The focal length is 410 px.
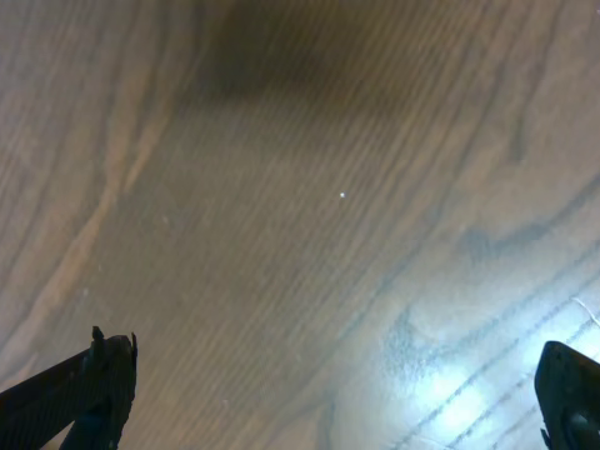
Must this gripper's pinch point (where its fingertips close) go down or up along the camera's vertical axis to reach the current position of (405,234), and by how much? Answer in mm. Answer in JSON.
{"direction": "up", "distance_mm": 29}

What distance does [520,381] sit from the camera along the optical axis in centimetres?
21.8

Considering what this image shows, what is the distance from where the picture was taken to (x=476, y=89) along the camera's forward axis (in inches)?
8.01

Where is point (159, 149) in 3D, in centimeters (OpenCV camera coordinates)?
(-8.6, -4.7, 25.7)

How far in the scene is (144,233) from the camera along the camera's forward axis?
0.268 m

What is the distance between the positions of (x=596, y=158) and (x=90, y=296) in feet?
1.041

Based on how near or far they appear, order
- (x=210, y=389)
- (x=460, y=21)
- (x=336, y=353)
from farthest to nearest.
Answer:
(x=210, y=389) > (x=336, y=353) > (x=460, y=21)

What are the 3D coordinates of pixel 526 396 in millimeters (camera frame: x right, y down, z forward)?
(128, 97, 218)

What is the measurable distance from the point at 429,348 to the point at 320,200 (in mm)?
106

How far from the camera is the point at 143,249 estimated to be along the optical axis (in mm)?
270

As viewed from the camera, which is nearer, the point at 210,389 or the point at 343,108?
the point at 343,108

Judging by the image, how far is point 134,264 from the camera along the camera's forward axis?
0.896 ft

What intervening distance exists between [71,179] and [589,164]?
308 mm

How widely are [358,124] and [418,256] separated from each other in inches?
3.20

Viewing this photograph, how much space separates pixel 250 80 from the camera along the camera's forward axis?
23.6cm

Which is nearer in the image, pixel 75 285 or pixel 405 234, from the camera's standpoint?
pixel 405 234

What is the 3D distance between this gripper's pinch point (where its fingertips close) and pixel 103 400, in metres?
0.049

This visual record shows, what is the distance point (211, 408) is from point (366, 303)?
12.8cm

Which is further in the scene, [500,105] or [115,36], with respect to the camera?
[115,36]

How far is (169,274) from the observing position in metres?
0.267

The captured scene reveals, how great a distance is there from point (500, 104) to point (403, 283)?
10.9 centimetres

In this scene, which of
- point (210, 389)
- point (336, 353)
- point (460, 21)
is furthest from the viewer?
point (210, 389)

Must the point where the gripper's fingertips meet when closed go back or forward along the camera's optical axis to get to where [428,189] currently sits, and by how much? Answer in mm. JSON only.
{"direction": "forward", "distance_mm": 122}

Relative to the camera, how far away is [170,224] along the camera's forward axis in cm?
26.2

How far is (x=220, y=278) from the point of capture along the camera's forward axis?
258 mm

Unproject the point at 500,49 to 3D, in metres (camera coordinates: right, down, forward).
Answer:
(0.103, -0.090, 0.198)

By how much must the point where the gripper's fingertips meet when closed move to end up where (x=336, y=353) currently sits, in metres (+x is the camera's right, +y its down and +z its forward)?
(0.015, 0.043, 0.150)
